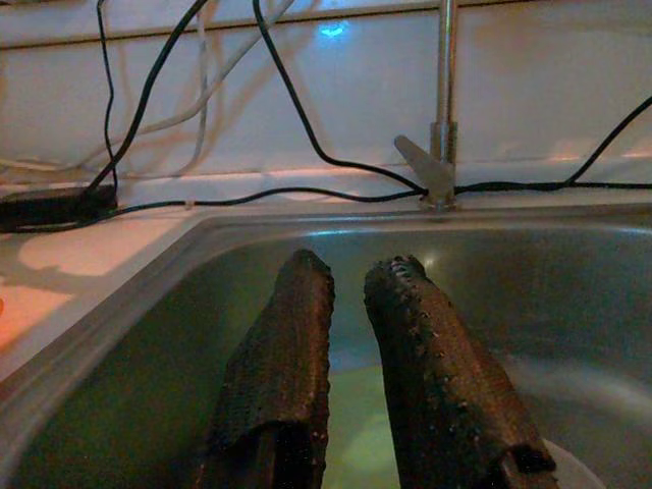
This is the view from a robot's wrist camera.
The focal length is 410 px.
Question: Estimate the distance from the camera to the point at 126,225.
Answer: 457 millimeters

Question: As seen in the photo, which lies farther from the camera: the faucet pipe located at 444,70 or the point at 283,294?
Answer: the faucet pipe located at 444,70

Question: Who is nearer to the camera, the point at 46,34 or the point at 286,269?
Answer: the point at 286,269

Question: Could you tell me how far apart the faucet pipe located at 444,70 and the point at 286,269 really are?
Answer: 350 millimeters

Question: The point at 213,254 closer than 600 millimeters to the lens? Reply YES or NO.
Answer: YES

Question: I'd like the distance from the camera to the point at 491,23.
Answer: 402 millimeters

